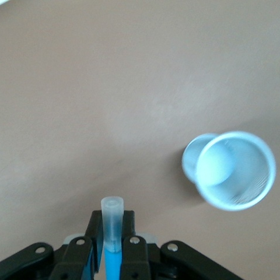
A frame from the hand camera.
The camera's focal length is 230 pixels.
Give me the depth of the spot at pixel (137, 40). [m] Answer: 0.358 m
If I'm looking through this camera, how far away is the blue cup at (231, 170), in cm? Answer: 35.2 cm
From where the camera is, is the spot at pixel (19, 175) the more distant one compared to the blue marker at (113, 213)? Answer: Yes
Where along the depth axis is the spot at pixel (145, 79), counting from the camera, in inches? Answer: 14.2 in
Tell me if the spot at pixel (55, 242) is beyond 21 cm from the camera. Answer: Yes
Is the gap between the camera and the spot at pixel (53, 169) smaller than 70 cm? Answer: Yes
